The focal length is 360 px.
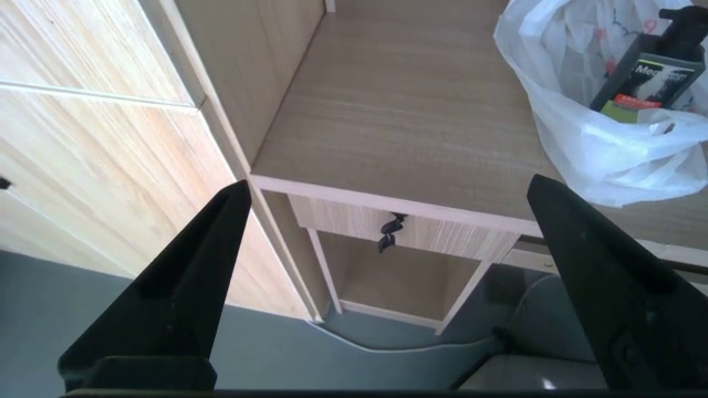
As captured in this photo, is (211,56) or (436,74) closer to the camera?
(211,56)

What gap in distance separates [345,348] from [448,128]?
2.326ft

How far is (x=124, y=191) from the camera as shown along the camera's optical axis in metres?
0.471

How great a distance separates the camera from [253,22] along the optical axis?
1.161ft

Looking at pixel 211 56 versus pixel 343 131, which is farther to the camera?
pixel 343 131

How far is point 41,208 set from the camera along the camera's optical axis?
1.963ft

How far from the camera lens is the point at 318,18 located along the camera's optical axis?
0.528 m

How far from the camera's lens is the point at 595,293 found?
0.093 meters

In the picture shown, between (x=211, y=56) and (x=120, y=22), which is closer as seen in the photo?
(x=120, y=22)

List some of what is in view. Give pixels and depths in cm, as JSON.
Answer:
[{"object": "key", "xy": [389, 231], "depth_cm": 41.2}]

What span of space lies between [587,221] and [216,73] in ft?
0.979

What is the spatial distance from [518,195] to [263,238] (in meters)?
0.342

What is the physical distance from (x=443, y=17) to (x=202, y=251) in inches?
21.16

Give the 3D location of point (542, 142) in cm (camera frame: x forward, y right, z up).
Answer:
(40.3, 21.0, 6.9)

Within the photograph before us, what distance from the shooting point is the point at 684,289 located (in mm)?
78

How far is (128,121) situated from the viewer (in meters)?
0.337

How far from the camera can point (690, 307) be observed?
0.240 ft

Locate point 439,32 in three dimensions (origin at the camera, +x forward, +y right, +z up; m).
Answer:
(0.505, 0.119, 0.239)
